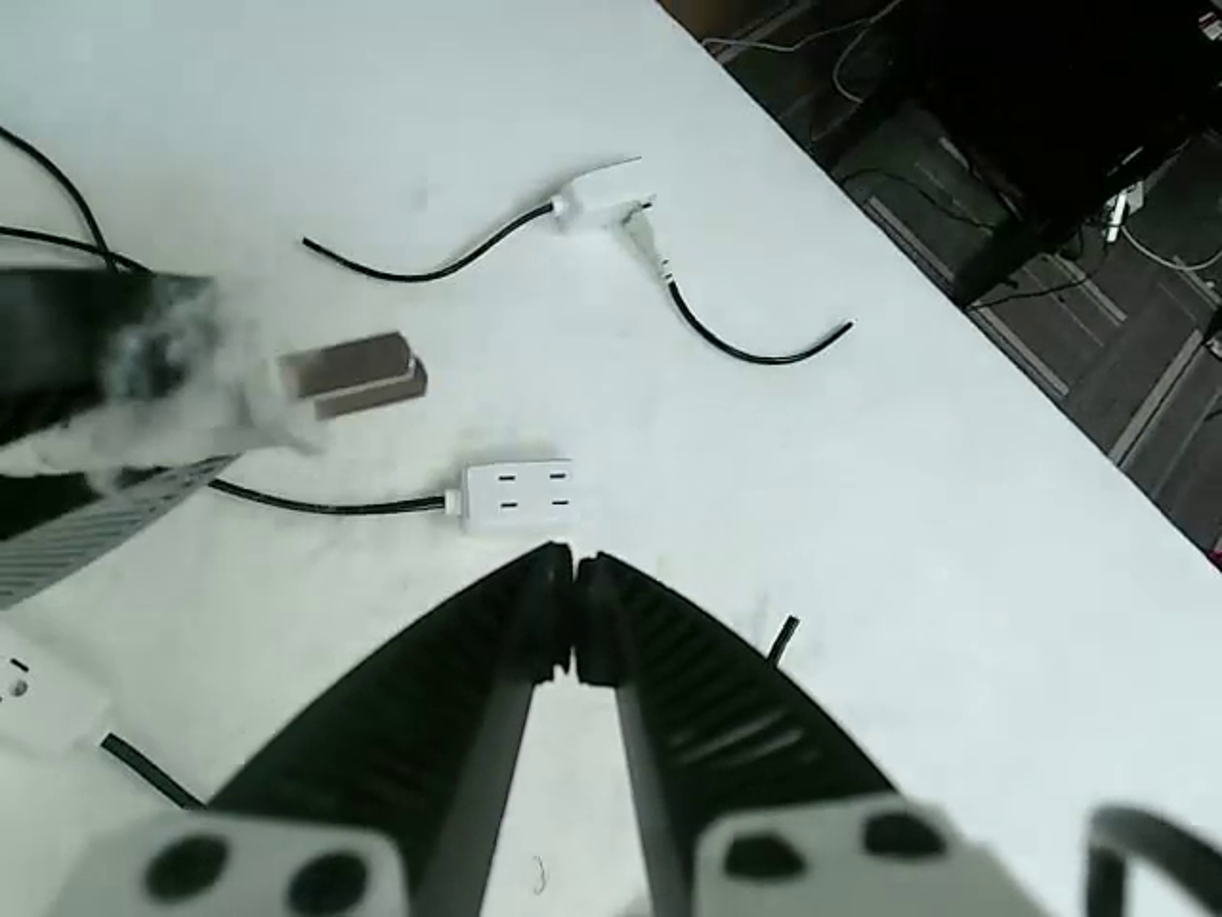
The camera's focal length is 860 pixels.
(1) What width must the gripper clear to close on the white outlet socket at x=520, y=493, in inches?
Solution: roughly 1.3 in
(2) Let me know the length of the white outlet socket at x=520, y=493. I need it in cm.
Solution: roughly 5.7 cm
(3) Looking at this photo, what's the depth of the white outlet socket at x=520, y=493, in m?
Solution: roughly 0.391 m
